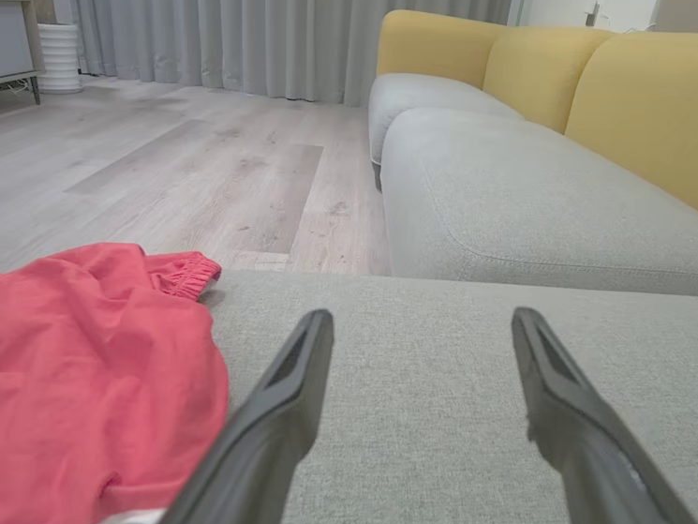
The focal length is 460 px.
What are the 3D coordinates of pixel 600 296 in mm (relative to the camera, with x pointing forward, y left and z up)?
(411, -241, -33)

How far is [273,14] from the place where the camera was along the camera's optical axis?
10.844 feet

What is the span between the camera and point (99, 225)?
1.340 metres

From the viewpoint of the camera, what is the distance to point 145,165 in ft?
5.990

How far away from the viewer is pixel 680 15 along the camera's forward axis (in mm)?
1403

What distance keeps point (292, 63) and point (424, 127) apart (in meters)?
2.541

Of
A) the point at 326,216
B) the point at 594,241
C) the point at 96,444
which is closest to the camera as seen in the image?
the point at 96,444

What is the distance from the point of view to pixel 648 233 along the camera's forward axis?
0.618 m

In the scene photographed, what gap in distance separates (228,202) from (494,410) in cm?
142.3

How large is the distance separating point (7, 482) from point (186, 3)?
3744 mm

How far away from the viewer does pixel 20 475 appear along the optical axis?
19.6 centimetres

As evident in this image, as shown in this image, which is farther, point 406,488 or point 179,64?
point 179,64

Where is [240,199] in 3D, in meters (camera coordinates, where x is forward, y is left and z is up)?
(1.594, 0.351, 0.205)

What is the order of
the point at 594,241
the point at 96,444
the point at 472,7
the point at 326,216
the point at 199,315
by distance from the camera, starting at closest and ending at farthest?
the point at 96,444, the point at 199,315, the point at 594,241, the point at 326,216, the point at 472,7

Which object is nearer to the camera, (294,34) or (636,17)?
(636,17)

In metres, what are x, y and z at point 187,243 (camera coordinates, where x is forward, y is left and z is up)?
(1.291, 0.420, 0.048)

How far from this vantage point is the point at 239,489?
65mm

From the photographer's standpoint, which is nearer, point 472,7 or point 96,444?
point 96,444

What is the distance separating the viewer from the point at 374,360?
294 millimetres

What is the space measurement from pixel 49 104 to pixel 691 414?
10.039 feet

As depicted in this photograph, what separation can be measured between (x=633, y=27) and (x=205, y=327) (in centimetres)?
207.5

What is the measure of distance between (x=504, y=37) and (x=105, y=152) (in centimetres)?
192.3

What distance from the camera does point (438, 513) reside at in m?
0.197
